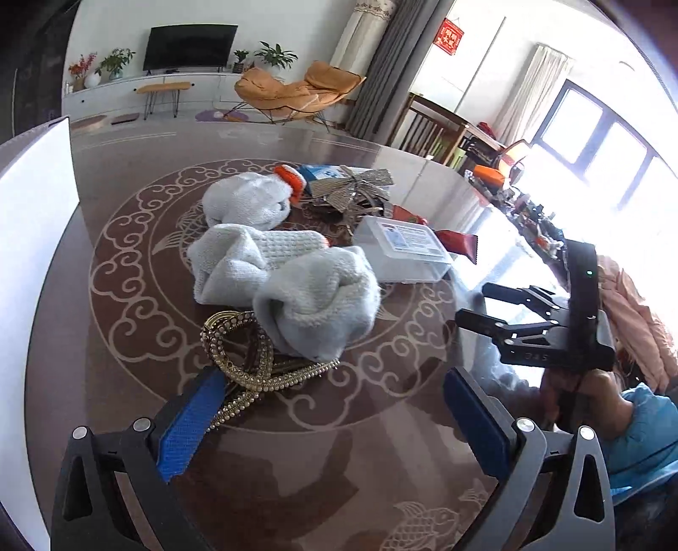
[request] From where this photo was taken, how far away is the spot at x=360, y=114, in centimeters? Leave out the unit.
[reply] 264
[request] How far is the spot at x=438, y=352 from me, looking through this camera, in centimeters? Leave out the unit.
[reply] 23
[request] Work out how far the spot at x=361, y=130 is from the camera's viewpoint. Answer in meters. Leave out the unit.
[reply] 2.73
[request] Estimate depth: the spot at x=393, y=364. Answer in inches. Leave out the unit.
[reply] 8
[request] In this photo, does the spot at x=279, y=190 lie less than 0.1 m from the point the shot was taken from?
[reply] No.
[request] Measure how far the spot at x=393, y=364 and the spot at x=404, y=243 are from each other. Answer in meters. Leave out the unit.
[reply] 0.13
